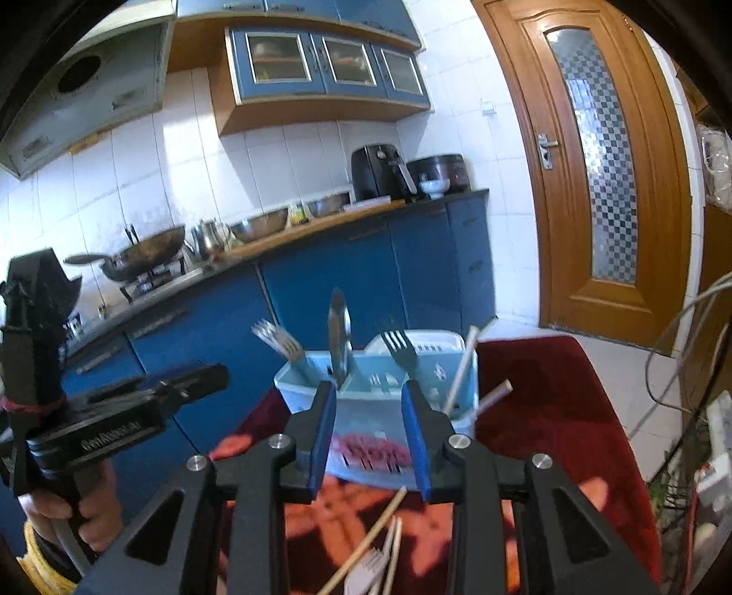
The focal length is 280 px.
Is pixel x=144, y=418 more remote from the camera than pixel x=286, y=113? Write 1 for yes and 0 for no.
0
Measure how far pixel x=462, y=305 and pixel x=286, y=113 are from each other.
1218 millimeters
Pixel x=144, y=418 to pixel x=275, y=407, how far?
383 millimeters
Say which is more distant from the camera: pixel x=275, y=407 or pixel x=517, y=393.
pixel x=275, y=407
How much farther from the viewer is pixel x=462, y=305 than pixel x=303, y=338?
548 millimeters
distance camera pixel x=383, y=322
994 millimeters
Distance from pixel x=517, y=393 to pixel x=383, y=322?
671 millimeters
